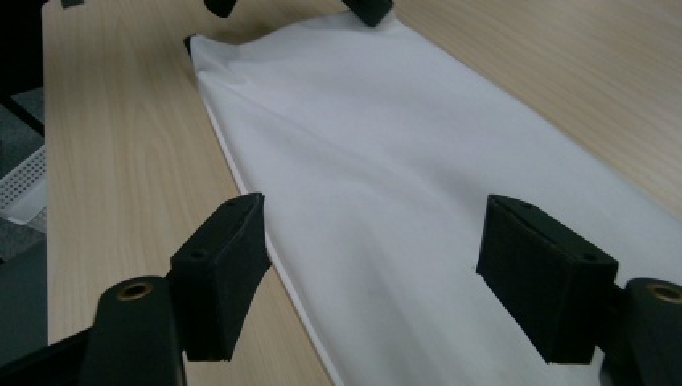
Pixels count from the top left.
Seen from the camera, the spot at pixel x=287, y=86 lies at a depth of 10.3 inches.
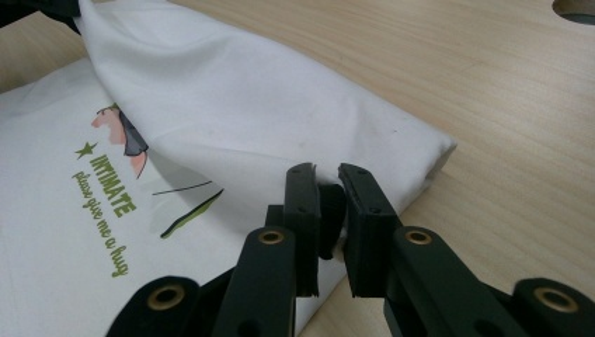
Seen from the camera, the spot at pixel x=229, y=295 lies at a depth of 2.1 inches.
